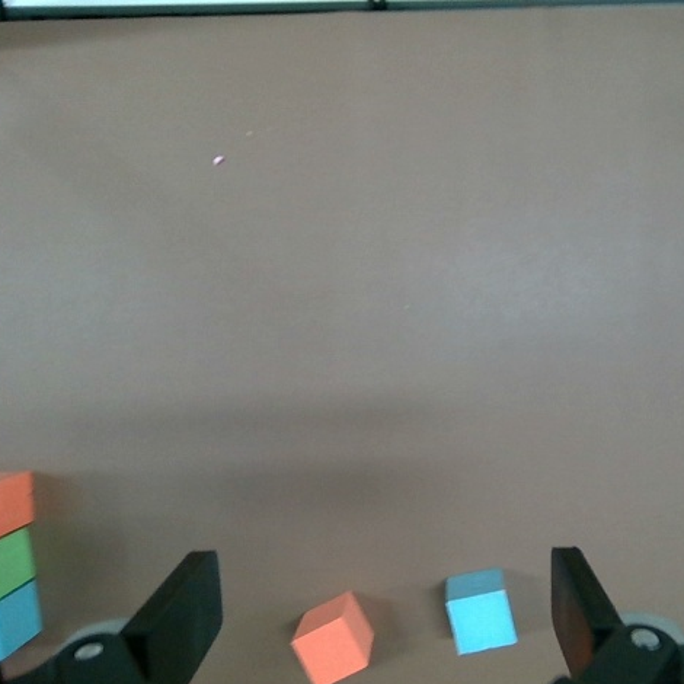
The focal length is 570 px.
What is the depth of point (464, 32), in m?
0.61
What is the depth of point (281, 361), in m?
0.63
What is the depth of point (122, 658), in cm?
10.1
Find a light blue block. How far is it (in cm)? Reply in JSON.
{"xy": [476, 595], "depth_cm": 57.8}
